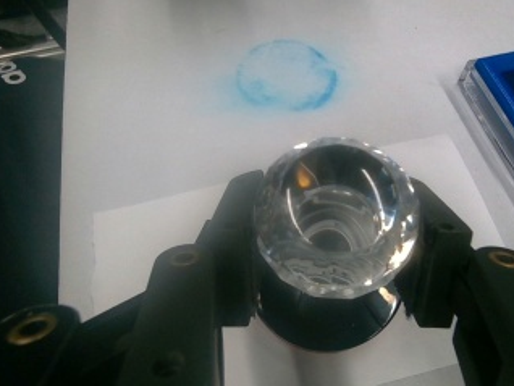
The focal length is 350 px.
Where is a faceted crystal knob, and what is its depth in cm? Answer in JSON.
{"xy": [337, 223], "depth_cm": 8.2}
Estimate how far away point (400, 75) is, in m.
0.169
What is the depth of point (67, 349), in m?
0.053
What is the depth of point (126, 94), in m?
0.167
